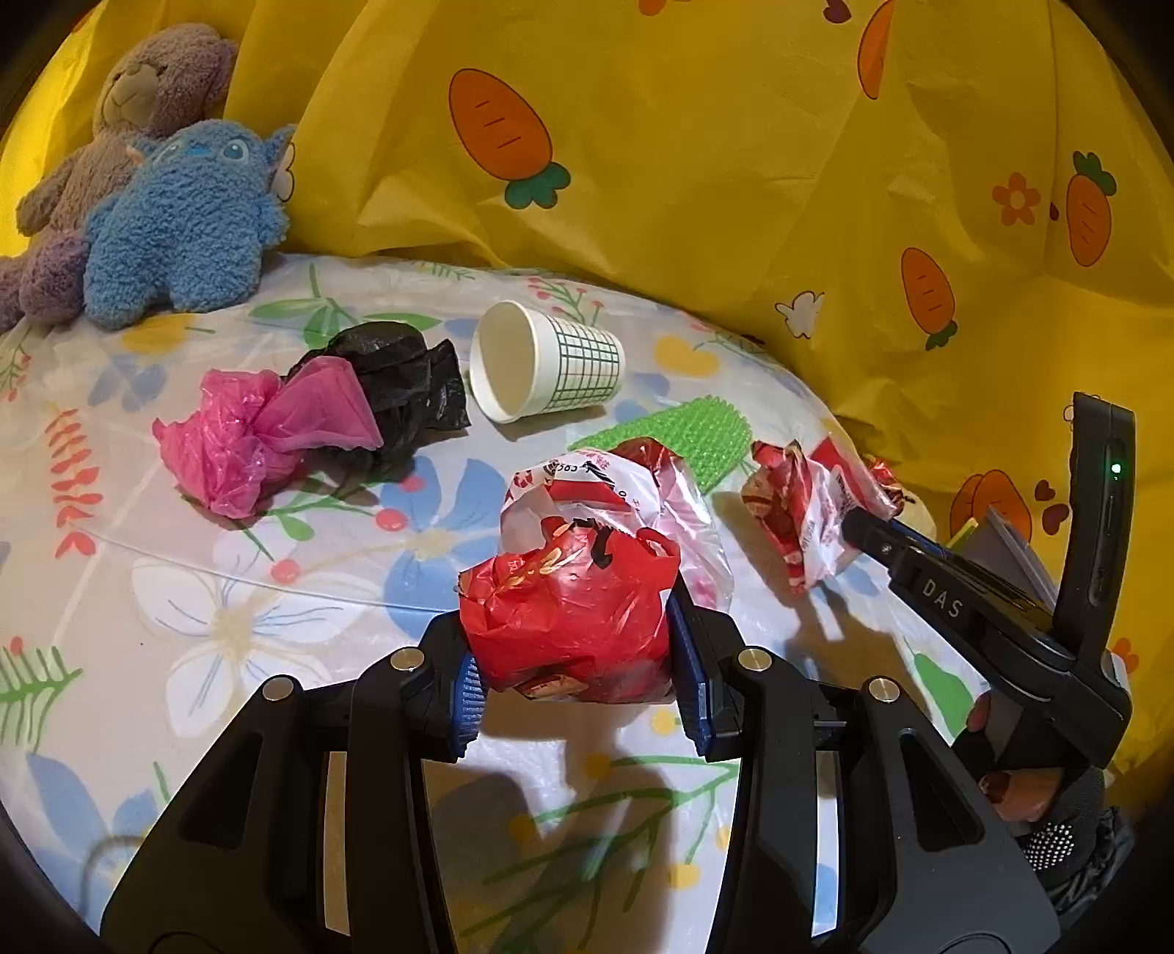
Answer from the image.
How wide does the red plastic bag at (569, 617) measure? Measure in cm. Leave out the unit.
4.4
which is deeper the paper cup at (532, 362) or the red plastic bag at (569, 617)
paper cup
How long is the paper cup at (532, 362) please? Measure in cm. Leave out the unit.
9.2
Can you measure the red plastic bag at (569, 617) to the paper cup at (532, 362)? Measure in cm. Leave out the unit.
16.2
